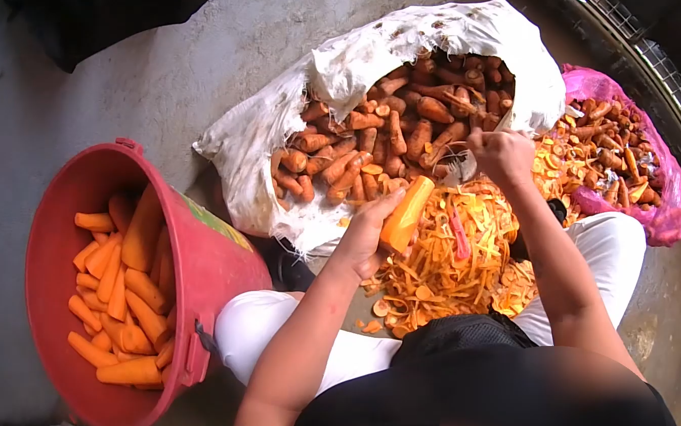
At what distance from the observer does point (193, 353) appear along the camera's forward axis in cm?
31.7

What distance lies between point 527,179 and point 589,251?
176 millimetres

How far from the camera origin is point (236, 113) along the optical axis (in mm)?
774

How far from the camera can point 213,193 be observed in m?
0.912

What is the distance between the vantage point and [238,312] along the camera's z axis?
0.397m

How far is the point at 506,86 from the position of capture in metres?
0.757

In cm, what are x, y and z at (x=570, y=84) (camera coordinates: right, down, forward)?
(79.1, -49.5, 81.6)

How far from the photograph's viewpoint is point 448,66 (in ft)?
2.633

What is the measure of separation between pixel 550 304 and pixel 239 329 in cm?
41.6

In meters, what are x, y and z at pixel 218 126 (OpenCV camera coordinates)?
(-0.338, -0.237, 0.782)

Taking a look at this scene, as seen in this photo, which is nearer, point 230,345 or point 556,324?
point 556,324

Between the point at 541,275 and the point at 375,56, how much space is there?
2.174 ft

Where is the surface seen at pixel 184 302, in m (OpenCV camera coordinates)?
(-0.188, 0.097, 0.321)

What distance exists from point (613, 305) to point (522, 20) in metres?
0.861

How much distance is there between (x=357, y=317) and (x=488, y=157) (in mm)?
604

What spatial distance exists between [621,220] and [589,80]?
78.3 cm

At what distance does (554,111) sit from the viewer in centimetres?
72.9

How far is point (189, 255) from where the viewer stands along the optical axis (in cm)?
36.4

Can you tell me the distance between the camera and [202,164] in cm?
89.5
